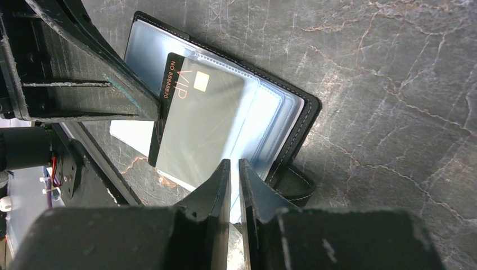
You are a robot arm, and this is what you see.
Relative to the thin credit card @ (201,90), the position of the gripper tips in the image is lower.
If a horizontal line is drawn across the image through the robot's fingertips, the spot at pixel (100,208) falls below it.
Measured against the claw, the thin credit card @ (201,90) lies left.
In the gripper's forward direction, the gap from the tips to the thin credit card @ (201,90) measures 3.9 cm.
